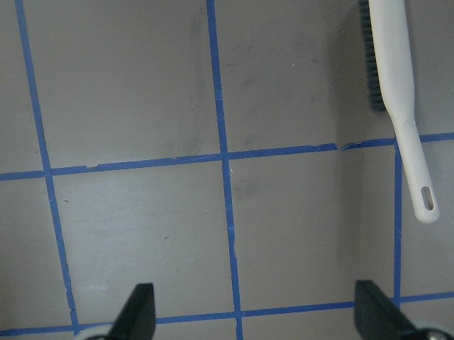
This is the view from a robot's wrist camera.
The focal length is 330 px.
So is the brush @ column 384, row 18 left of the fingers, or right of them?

For the brush @ column 384, row 18, it's right.

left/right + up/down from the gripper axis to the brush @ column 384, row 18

You'd move 16.2 cm right and 20.8 cm up.

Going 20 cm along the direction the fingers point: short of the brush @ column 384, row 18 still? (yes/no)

Yes.

